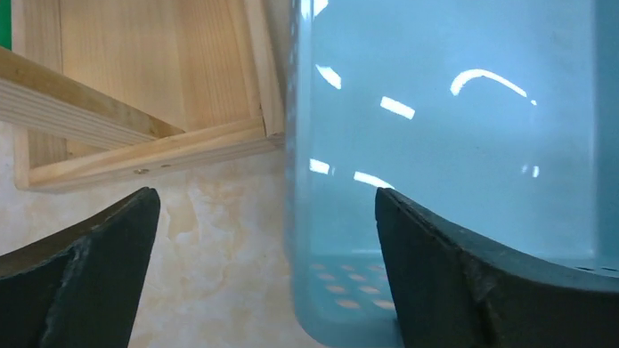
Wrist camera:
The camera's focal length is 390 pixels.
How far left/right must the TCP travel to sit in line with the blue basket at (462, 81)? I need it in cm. Right: 11.6 centimeters
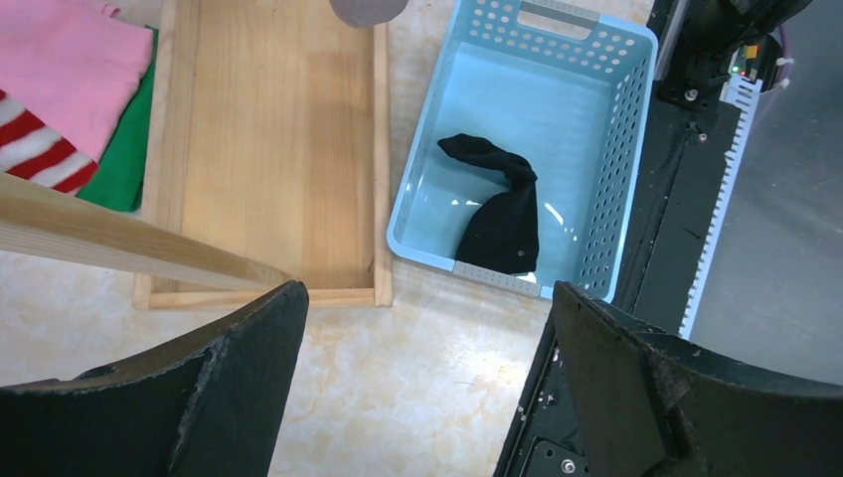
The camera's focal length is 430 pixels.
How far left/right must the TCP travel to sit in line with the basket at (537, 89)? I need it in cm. Right: 12.7 centimeters
